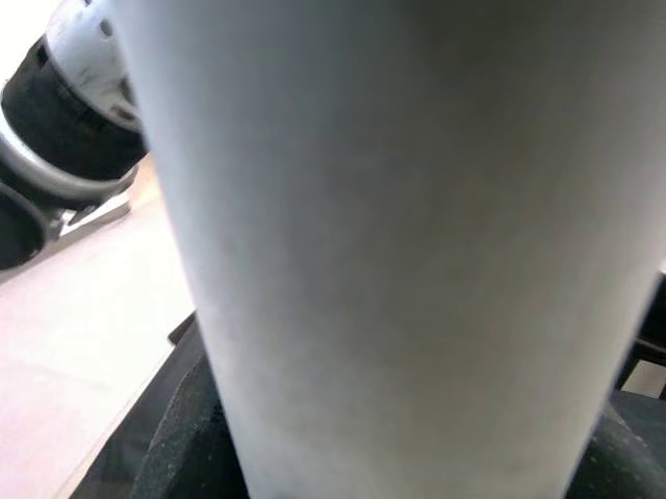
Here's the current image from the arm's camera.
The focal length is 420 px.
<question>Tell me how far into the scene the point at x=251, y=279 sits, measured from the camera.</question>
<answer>about 5.0 cm</answer>
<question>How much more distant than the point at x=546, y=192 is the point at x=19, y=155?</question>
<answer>about 15.4 cm</answer>
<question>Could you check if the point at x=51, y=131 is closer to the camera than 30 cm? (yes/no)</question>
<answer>yes</answer>
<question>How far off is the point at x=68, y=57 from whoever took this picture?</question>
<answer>about 15.9 cm</answer>
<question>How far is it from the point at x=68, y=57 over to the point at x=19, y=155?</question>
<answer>about 6.4 cm</answer>
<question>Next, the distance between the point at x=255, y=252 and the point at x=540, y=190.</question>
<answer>about 3.0 cm</answer>
